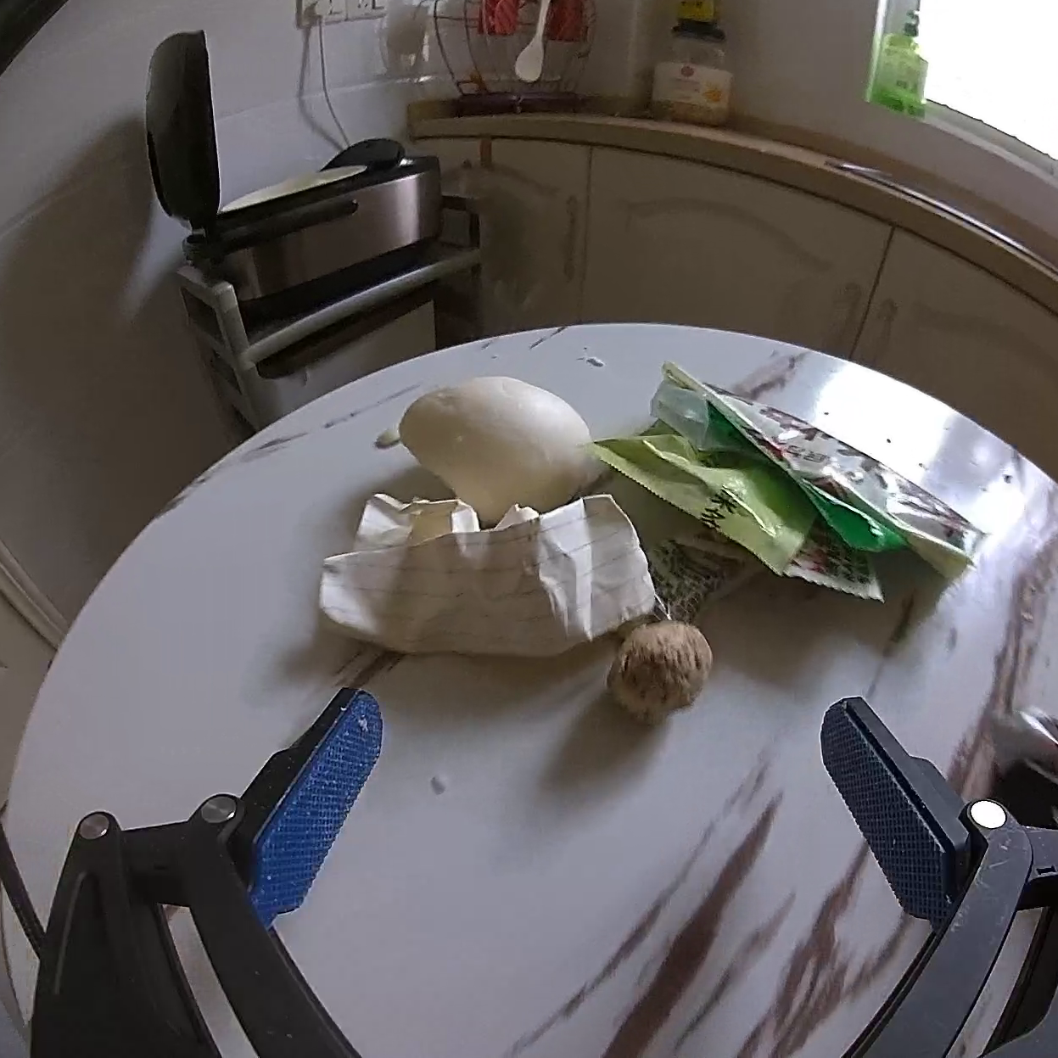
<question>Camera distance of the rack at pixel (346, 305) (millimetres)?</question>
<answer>Roughly 602 millimetres from the viewpoint.</answer>
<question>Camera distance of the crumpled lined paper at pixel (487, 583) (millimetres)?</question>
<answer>Roughly 148 millimetres from the viewpoint.</answer>
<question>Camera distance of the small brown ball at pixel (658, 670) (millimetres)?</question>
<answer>Roughly 134 millimetres from the viewpoint.</answer>
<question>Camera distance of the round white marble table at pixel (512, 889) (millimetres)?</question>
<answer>Roughly 115 millimetres from the viewpoint.</answer>
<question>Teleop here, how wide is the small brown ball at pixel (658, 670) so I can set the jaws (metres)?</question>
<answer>The small brown ball at pixel (658, 670): about 0.025 metres.</answer>
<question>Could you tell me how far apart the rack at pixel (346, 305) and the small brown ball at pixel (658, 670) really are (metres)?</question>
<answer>Approximately 0.671 metres.</answer>
